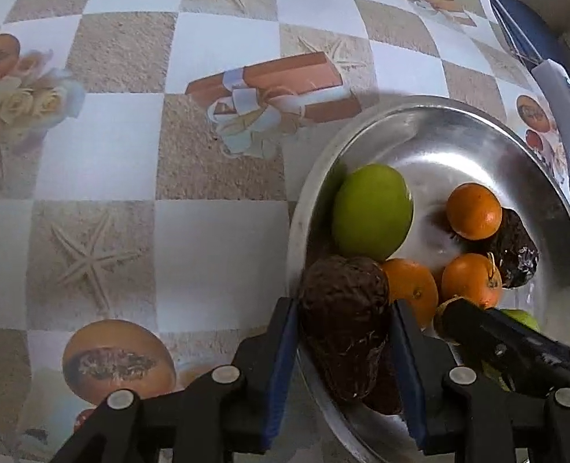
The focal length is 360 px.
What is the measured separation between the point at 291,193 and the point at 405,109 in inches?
3.10

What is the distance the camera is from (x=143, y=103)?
0.172m

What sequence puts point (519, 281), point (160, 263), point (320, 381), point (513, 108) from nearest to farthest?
point (320, 381), point (160, 263), point (519, 281), point (513, 108)

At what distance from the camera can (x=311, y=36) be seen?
0.683 ft

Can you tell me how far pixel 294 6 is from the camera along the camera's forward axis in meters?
0.216

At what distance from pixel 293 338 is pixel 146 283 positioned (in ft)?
0.256

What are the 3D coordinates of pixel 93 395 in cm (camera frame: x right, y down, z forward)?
(-8.7, 7.2, 12.8)

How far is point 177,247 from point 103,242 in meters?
0.036

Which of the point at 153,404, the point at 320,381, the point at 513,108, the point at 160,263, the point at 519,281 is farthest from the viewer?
the point at 513,108

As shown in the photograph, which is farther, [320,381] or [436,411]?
[320,381]

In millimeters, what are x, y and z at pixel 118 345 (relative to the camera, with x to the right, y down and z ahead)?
(-74, 50, 139)

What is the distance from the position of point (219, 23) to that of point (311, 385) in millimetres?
206

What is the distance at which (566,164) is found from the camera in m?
0.262

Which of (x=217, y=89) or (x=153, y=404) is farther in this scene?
(x=217, y=89)

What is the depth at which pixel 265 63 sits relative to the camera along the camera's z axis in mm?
195

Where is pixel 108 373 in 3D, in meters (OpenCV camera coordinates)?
(-0.079, 0.062, 0.134)

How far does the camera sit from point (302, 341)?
0.414 ft

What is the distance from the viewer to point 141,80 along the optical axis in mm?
174

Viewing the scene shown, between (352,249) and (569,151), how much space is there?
0.318 meters

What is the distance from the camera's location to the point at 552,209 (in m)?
0.209

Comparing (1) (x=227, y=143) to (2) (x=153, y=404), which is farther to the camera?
(1) (x=227, y=143)

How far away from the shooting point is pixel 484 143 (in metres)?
0.208

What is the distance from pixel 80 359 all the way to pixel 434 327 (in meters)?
0.163
